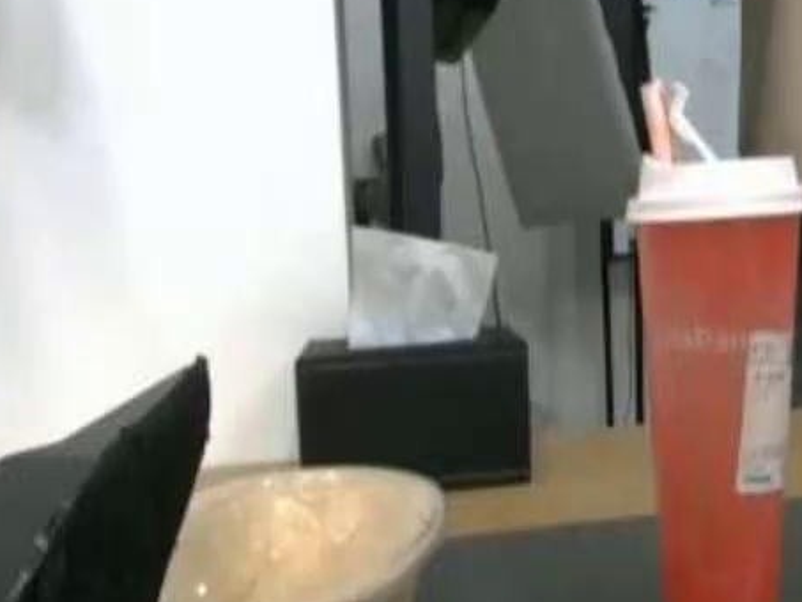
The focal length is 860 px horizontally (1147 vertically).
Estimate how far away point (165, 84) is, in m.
0.822
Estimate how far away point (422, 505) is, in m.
0.457
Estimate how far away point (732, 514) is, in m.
0.418
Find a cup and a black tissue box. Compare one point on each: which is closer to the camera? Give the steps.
Cup: pixel (717, 223), depth ≈ 39.1 cm
Black tissue box: pixel (439, 415), depth ≈ 71.9 cm
Depths: 39.1 < 71.9
Closer to the camera: cup
